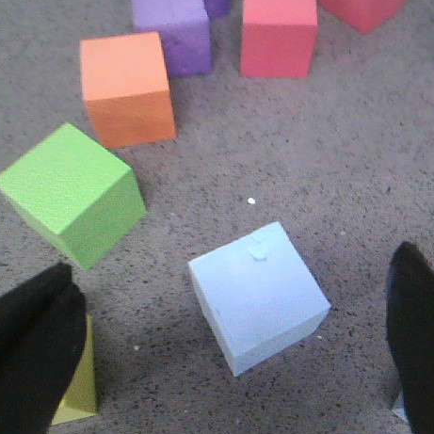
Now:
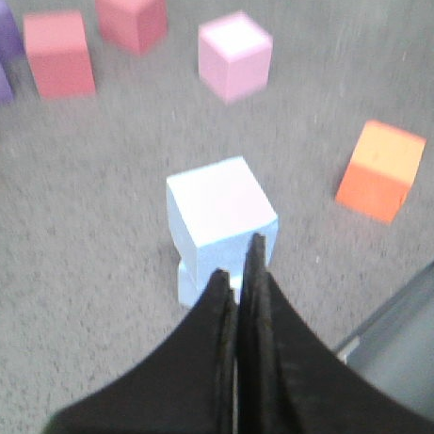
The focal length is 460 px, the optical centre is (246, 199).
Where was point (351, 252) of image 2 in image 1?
out of view
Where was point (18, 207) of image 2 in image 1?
[201, 217]
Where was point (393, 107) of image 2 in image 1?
out of view
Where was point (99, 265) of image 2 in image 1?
hidden
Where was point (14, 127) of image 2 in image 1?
[207, 109]
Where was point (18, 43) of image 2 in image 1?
[225, 2]
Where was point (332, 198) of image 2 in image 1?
out of view
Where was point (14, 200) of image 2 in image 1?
[198, 207]
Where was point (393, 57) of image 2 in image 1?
out of view
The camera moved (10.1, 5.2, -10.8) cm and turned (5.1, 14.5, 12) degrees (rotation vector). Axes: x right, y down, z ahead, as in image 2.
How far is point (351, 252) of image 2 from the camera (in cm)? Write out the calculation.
Same point in image 1: out of view, so can't triangulate
Estimated depth ≈ 43.3 cm
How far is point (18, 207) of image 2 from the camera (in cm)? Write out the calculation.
Same point in image 1: (201, 217)
Lens distortion: small
Corrected for the turn = (201, 217) rotated by (-5.1, -14.5, -12) degrees = (87, 283)
Disparity in y = 283 - 207 = 76 px
Pixels from centre = 283 - 199 = 84 px
Depth = (focal length × move down - pixels from centre × move ahead) / disparity = (460 × 5.2 - 84 × (-10.8)) / 76 = (2392 - (-907.2)) / 76 = 3299.2 / 76 = 43.4 cm
